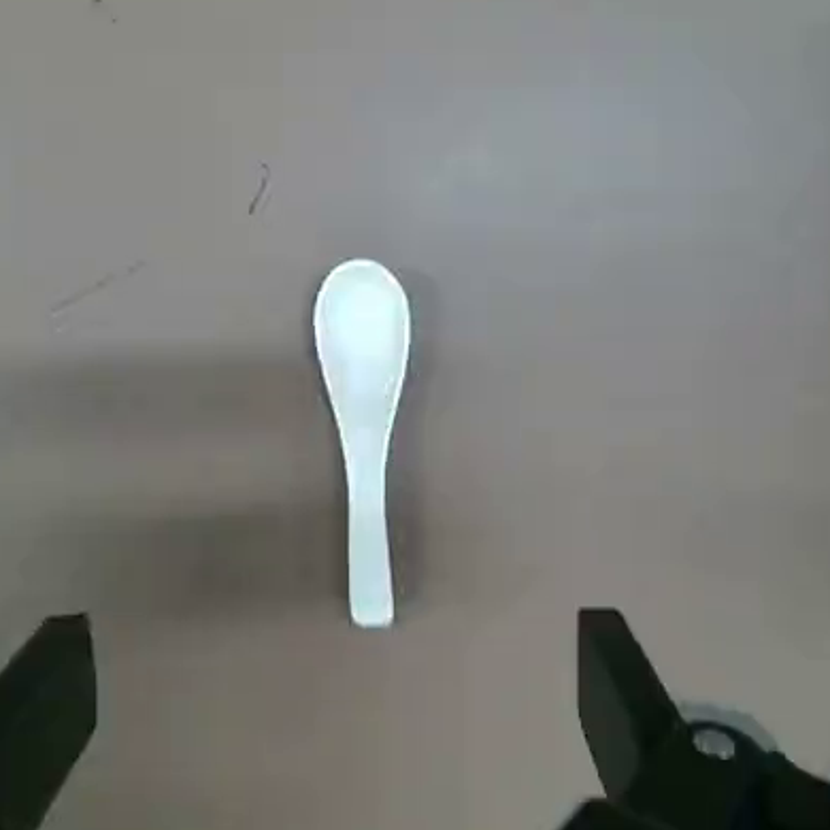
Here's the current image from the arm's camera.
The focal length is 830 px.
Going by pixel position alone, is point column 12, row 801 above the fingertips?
no
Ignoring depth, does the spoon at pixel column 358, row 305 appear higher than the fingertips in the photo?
yes
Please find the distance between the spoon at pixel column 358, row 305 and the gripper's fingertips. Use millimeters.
167
